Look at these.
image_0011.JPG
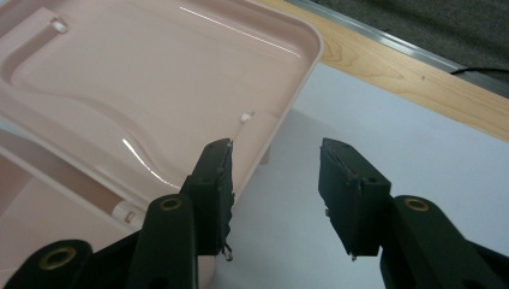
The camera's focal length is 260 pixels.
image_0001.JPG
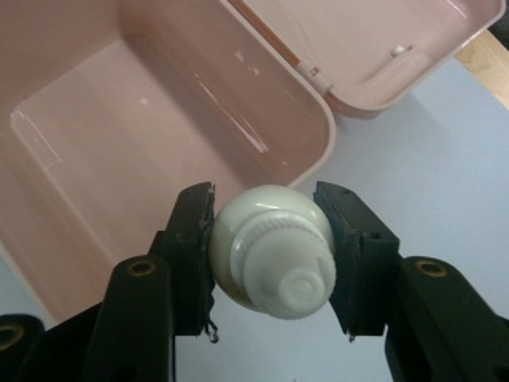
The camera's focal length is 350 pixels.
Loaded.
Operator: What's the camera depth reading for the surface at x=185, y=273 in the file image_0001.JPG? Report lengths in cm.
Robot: 7.4 centimetres.
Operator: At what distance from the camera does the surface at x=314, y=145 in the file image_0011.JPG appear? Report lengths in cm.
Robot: 25.7 centimetres.
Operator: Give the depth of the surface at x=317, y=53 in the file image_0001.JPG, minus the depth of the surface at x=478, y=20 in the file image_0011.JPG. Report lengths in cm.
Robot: -85.3 centimetres.
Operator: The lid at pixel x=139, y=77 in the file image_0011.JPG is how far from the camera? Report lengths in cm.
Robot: 18.8 centimetres.
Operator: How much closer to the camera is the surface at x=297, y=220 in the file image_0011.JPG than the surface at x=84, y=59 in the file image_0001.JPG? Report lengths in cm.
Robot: 6.0 centimetres.
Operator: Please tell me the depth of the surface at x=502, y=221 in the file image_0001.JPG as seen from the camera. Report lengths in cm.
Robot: 30.6 centimetres.
